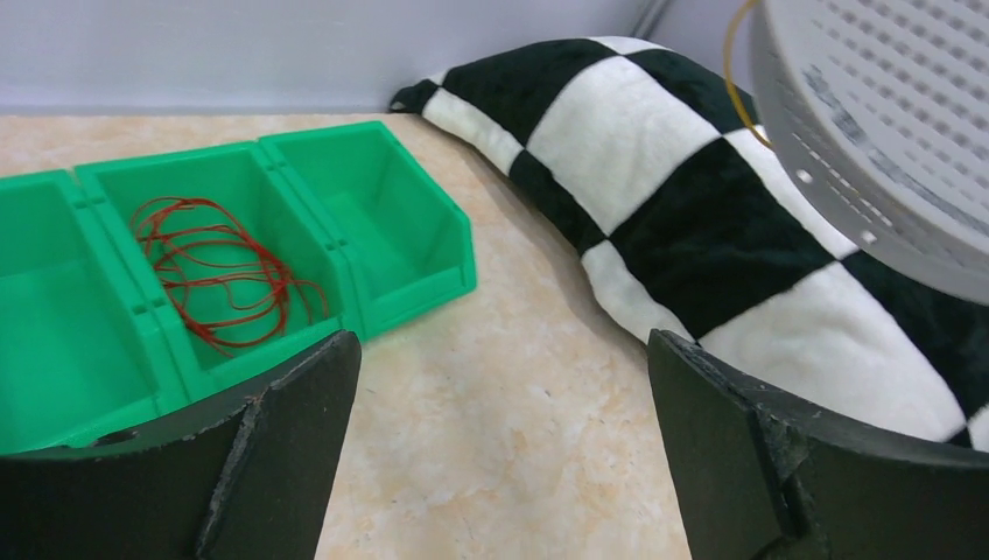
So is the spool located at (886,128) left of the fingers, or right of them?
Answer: Looks like right.
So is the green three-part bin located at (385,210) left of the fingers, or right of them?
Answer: Looks like left.
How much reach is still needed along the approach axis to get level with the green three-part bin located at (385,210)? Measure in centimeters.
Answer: I'd say 29.4 cm.
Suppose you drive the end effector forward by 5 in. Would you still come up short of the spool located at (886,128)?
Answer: No.
